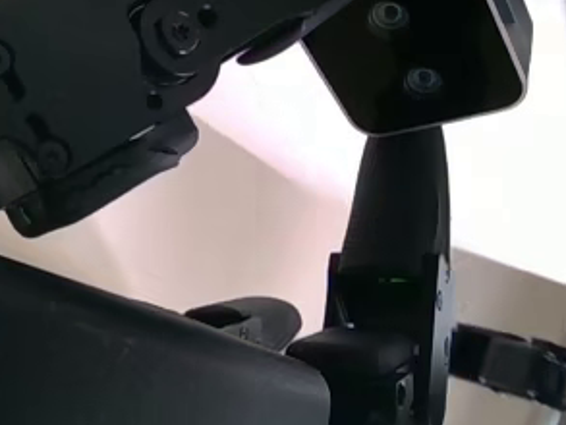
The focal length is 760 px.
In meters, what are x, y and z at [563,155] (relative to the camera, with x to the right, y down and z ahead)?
(0.154, -0.032, 0.418)

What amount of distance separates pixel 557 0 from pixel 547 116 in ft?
0.38

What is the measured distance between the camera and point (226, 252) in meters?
1.09

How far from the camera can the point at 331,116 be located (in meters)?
0.59

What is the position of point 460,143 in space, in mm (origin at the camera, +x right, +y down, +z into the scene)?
(114, -44, 486)

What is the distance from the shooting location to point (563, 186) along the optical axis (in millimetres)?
467

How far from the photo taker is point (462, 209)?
0.67 meters

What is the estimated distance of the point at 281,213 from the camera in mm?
1080

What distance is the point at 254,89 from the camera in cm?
62.0

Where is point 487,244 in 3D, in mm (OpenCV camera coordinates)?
(203, 31, 759)

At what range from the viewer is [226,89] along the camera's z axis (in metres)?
0.66

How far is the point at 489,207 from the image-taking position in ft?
2.01

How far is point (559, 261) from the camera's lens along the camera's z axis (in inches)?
26.79
